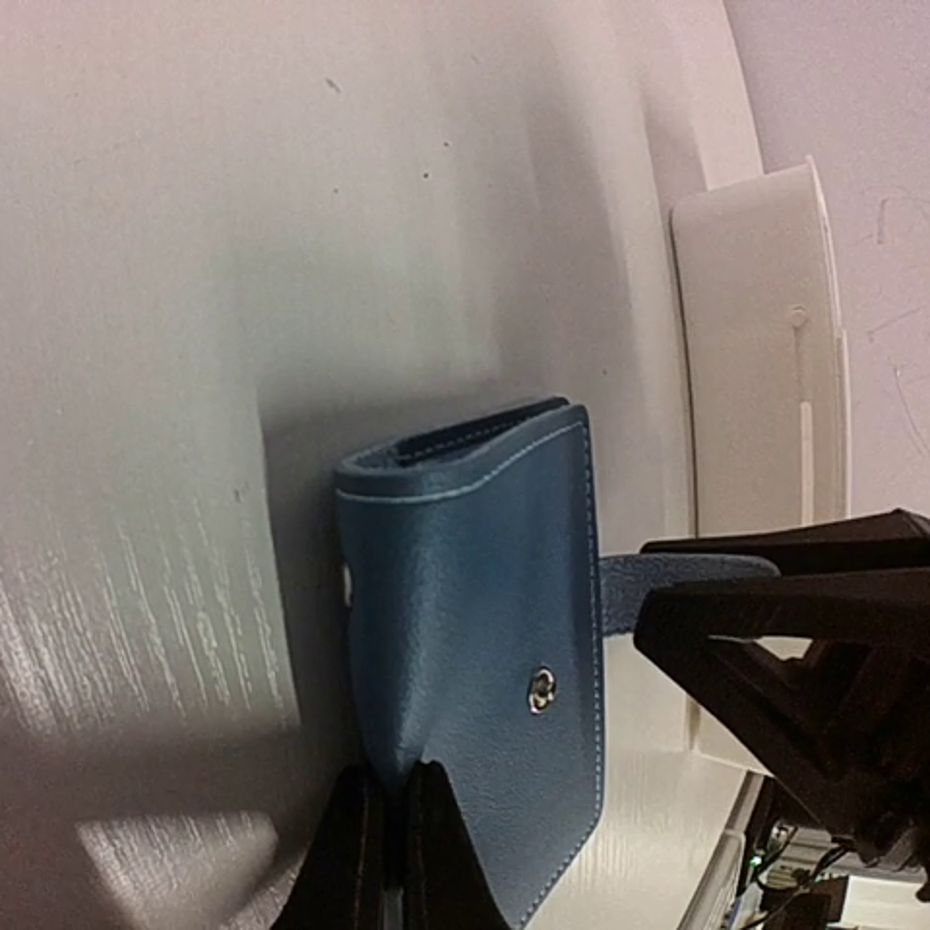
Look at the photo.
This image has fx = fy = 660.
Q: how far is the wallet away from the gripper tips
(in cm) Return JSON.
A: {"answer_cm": 4}
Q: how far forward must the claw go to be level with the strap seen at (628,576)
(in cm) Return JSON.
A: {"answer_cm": 5}
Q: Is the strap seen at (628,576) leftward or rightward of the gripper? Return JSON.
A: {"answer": "right"}
